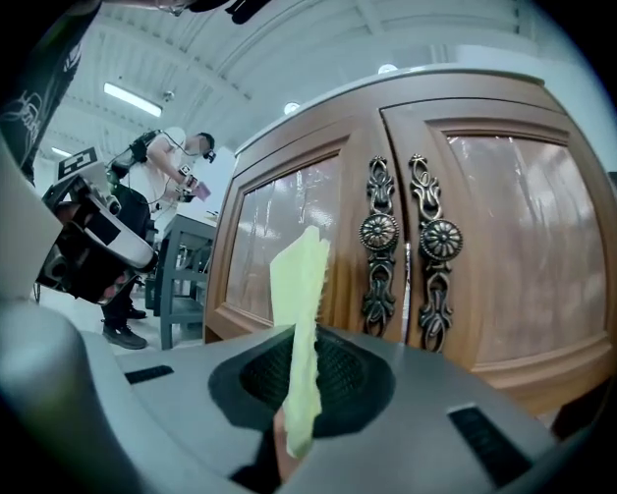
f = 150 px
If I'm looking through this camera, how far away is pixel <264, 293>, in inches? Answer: 5.9
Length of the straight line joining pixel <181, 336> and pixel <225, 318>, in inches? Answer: 40.1
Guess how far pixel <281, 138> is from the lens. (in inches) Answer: 7.8
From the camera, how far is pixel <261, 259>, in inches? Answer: 6.4
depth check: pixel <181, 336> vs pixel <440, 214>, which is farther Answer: pixel <181, 336>
